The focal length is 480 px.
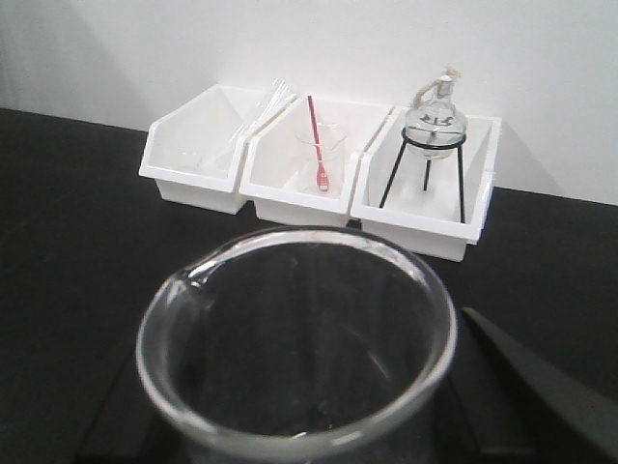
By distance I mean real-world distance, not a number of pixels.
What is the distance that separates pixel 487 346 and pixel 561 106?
0.685 meters

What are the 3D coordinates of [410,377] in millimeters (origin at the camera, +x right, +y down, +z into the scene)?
(24, 37, 109)

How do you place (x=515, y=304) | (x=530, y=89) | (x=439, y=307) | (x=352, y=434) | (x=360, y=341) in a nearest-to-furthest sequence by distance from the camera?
(x=352, y=434), (x=439, y=307), (x=360, y=341), (x=515, y=304), (x=530, y=89)

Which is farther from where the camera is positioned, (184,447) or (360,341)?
(360,341)

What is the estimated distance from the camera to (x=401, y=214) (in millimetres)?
585

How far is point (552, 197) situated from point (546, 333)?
0.300m

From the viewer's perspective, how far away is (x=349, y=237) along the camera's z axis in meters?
0.121

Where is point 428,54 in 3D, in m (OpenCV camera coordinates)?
(0.175, -0.236, 0.698)

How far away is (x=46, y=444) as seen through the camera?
1.363ft

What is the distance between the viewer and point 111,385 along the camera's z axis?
0.088 meters

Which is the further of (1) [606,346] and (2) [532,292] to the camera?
(2) [532,292]

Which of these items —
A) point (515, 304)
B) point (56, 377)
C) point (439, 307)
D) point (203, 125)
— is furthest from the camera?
point (203, 125)

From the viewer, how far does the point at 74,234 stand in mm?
682

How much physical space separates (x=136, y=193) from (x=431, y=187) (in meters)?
0.467

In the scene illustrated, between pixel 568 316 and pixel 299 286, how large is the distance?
0.510 metres

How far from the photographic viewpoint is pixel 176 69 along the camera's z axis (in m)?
0.869

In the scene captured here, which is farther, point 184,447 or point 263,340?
point 263,340

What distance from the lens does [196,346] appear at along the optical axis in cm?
10.9

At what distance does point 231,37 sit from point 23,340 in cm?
54.2

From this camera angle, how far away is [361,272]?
0.389 ft

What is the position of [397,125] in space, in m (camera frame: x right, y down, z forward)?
(0.132, -0.135, 0.706)

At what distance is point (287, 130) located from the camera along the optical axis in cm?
72.8

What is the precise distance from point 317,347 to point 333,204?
48.5cm
